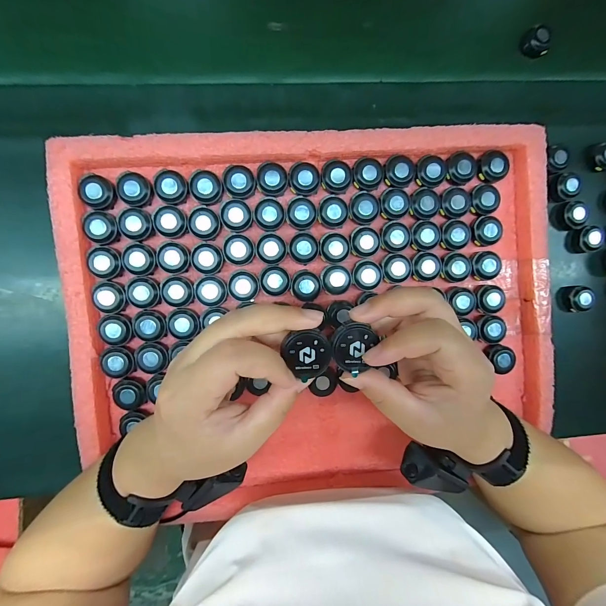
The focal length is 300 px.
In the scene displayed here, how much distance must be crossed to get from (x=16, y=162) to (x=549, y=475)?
0.577m

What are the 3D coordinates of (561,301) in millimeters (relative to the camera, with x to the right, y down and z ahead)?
(297, -2, 344)

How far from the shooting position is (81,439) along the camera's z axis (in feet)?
0.893

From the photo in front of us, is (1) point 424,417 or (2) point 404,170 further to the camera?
(2) point 404,170

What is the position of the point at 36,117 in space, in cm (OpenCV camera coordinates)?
(-26.0, -18.1, 29.3)

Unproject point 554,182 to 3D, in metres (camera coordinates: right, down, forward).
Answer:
(0.275, -0.132, 0.328)

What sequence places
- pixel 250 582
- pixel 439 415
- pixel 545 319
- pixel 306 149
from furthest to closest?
pixel 545 319, pixel 306 149, pixel 250 582, pixel 439 415

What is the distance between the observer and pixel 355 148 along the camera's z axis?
279 mm

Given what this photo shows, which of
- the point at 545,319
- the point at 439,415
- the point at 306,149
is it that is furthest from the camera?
the point at 545,319

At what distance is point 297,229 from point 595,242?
1.088ft

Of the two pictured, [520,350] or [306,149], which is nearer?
[306,149]

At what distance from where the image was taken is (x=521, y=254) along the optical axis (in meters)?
0.308

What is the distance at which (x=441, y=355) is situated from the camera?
6.36 inches

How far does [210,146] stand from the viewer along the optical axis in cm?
26.5

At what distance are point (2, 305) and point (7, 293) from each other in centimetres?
1.4

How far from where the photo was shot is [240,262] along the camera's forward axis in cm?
28.3

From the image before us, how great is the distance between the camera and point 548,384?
30.7 centimetres

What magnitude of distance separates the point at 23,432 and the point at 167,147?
33.0 cm

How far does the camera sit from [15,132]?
0.293m

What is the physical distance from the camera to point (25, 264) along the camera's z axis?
306 mm

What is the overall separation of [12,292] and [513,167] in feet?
1.694

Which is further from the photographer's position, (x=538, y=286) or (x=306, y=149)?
(x=538, y=286)

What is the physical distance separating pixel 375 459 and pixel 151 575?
0.907ft
